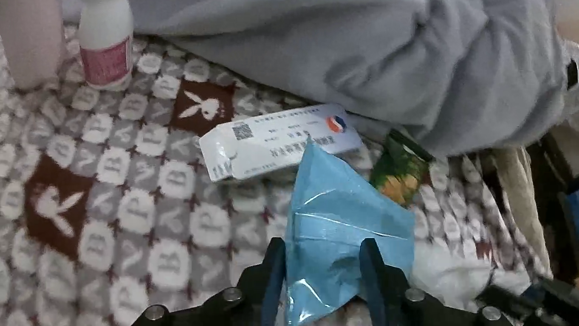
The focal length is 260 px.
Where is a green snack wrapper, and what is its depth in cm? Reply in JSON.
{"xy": [399, 173], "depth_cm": 20.5}
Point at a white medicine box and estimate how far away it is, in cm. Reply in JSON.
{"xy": [280, 149], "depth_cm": 18.0}
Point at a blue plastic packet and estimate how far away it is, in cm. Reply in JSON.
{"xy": [343, 212], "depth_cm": 12.2}
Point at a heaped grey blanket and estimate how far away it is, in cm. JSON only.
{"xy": [326, 12], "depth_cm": 15.2}
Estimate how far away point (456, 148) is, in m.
0.247
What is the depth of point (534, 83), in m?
0.205
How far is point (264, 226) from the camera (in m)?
0.166
